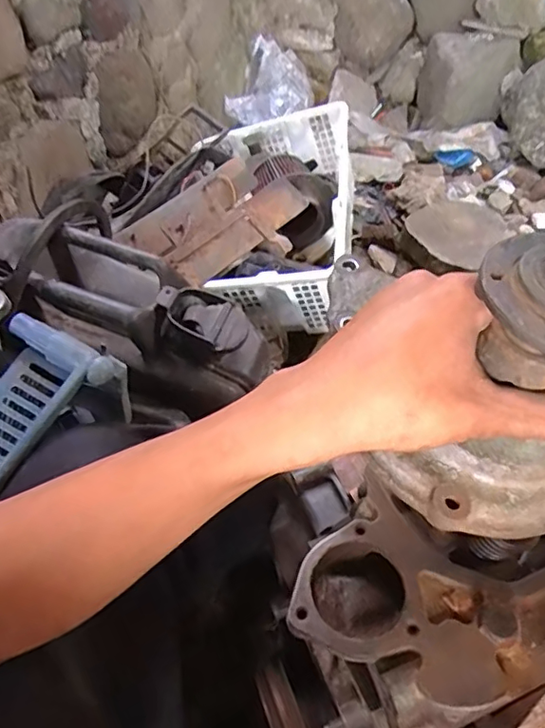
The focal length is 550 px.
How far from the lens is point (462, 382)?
0.238 m

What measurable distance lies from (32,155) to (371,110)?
95.2 centimetres

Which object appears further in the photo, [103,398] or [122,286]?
[122,286]

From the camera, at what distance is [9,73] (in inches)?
31.16

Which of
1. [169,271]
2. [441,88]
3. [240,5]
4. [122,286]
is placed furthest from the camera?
[441,88]

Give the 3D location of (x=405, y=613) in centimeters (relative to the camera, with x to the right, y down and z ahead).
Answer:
(7.6, 14.1, 31.3)

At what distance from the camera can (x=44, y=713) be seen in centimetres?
30.9

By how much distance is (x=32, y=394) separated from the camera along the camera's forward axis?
1.242ft

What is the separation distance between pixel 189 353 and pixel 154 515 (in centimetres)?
38.3

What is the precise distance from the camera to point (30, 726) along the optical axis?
1.002ft

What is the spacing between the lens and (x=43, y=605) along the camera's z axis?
0.255 meters

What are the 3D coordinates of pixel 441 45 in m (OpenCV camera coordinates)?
(0.421, -0.792, 1.370)

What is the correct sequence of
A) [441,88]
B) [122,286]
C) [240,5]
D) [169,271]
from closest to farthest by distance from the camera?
[169,271], [122,286], [240,5], [441,88]

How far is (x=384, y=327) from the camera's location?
0.808 feet

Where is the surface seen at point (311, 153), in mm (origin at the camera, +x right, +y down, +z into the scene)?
(75, -402, 1054)

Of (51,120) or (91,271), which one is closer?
(91,271)

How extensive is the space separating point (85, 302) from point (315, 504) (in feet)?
1.022

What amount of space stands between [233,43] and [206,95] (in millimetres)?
126

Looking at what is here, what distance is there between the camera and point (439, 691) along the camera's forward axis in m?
0.284

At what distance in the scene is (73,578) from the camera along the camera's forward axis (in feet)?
0.836

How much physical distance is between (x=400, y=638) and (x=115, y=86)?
40.61 inches

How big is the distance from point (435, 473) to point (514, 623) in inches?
4.11

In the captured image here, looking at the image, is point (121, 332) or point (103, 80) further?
point (103, 80)
